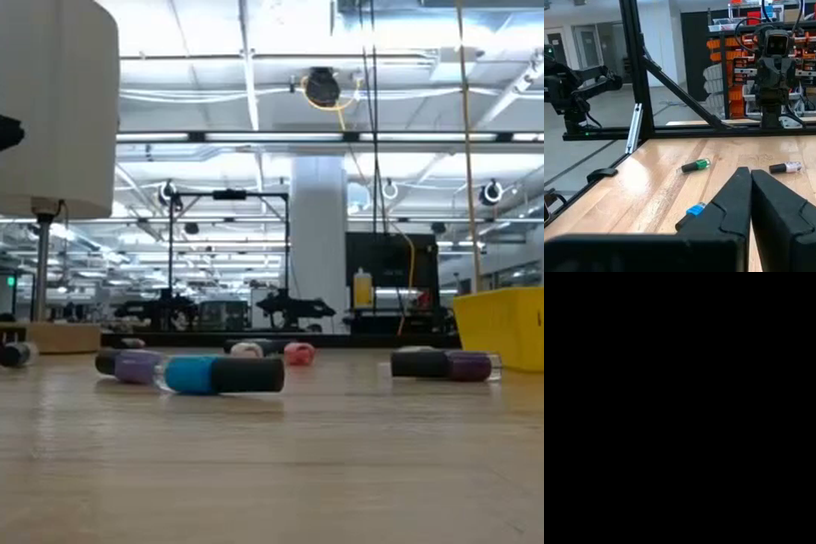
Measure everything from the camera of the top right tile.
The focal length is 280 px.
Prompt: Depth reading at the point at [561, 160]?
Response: 3.22 m.

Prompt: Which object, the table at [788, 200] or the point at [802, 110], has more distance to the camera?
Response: The point at [802, 110].

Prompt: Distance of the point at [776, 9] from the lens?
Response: 2.03 m.

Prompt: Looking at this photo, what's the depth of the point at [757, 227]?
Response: 0.08 m.

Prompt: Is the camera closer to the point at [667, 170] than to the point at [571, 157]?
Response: Yes.

